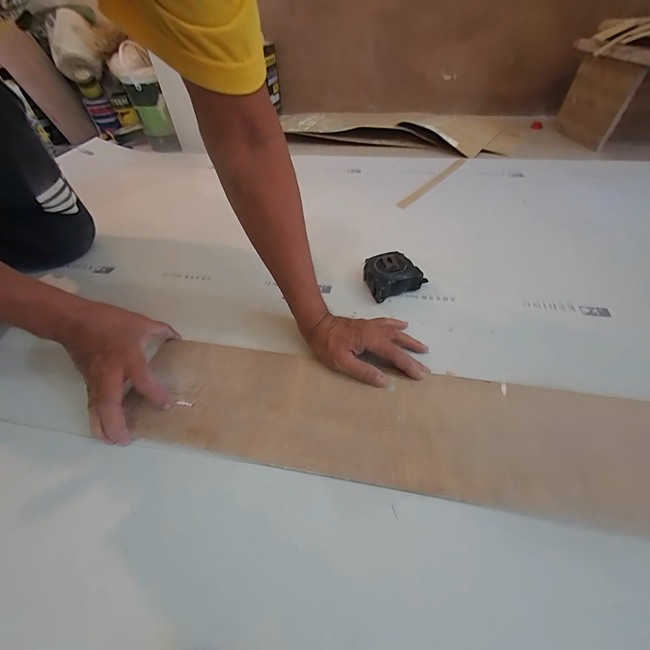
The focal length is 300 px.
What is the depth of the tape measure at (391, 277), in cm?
50.4
